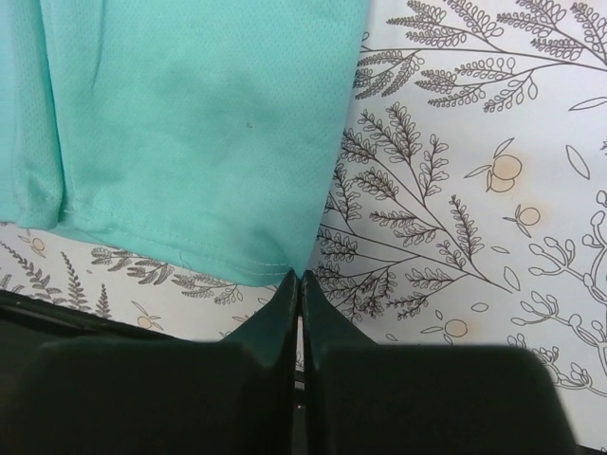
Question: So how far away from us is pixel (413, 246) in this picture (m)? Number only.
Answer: 0.149

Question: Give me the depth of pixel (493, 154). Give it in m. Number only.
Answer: 0.130

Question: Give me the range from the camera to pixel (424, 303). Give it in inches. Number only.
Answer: 6.2

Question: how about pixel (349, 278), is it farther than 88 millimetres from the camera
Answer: yep

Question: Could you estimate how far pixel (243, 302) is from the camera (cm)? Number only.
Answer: 18.2

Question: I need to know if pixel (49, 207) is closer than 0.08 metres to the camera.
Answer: nope

